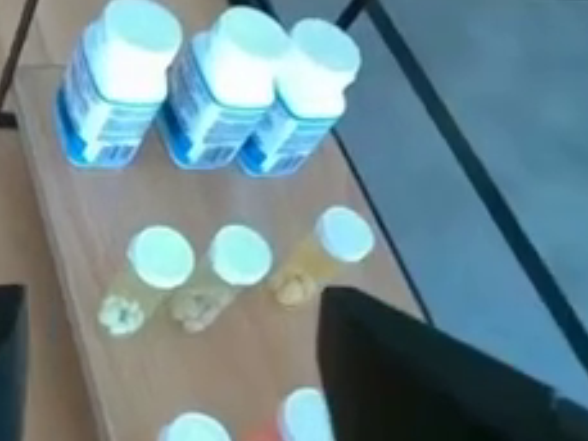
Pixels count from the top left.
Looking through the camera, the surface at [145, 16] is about 15.3 inches away.
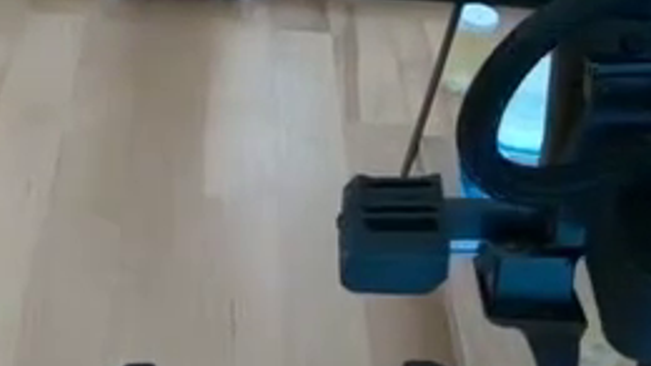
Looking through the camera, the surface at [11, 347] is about 15.7 inches away.
